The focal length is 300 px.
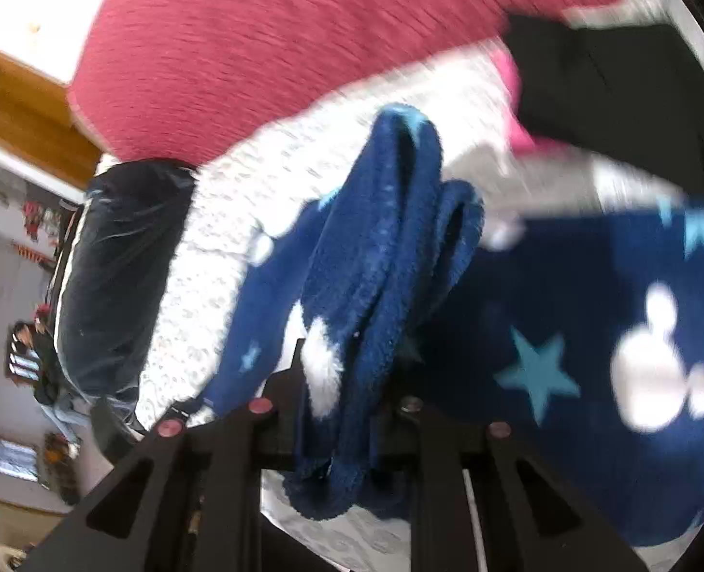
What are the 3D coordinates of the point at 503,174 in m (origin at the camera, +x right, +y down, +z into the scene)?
(0.147, -0.106, 0.243)

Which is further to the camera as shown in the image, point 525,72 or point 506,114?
point 506,114

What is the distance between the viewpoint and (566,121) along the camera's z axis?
17.2 cm

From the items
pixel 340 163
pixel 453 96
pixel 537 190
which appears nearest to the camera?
pixel 537 190

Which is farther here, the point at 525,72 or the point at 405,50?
the point at 405,50

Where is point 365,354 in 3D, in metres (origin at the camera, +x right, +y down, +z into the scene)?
(0.004, 0.020, 0.084)

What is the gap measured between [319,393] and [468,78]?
375 millimetres

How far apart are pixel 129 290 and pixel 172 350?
156 millimetres

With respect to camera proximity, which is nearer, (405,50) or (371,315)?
(371,315)

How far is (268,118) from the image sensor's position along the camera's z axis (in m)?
0.434

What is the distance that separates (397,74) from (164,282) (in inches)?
22.99

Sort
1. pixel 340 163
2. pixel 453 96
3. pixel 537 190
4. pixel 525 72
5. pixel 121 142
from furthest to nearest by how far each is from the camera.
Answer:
1. pixel 121 142
2. pixel 340 163
3. pixel 453 96
4. pixel 537 190
5. pixel 525 72

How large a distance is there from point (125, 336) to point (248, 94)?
526mm

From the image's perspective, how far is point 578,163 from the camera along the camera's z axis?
0.194 m

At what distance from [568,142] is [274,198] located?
401mm

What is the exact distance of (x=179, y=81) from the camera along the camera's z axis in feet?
1.089

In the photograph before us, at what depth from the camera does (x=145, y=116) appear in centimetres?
39.2

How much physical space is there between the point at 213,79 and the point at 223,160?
22.1 centimetres

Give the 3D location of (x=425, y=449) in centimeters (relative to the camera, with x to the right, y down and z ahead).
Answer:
(1.9, 4.1, 6.4)

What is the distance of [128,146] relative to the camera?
0.462 m

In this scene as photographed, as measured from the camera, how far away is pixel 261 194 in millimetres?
452

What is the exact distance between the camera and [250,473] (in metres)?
0.056

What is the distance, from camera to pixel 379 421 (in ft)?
0.253
